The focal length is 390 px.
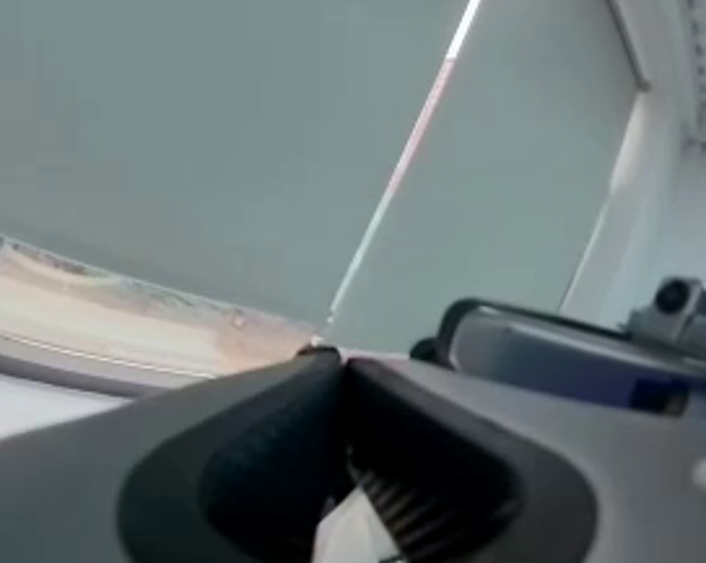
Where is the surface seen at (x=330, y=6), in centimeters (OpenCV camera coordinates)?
(-4.7, -59.7, 71.0)

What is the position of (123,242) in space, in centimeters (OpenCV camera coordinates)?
(-44.5, -5.6, 69.7)

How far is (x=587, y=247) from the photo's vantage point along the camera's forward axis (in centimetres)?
226.4

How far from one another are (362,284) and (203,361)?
1.744 ft

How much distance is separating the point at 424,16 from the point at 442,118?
0.993 ft

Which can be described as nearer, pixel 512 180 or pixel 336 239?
pixel 336 239

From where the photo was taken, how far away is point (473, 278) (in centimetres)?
151.3

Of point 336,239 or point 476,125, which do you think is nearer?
point 336,239

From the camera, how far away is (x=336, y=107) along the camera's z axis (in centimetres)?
84.0

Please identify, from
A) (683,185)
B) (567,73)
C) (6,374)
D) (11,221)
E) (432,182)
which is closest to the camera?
(11,221)

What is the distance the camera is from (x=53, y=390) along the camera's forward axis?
2.649 ft

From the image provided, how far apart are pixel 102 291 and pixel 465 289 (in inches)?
47.88

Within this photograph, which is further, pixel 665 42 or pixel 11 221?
pixel 665 42

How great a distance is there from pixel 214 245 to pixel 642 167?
2537mm

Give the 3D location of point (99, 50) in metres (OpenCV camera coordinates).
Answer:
(-0.442, -0.370, 0.513)

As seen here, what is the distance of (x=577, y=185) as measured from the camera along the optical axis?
6.027ft

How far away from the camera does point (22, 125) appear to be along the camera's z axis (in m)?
0.499

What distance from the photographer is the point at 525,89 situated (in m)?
1.259

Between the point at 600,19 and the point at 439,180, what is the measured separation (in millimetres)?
1382

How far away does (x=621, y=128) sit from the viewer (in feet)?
6.659

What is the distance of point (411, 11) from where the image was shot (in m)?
0.835

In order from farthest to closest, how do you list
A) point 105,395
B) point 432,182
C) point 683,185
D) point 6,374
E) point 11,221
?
point 683,185 → point 432,182 → point 105,395 → point 6,374 → point 11,221

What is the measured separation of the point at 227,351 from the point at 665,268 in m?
3.202
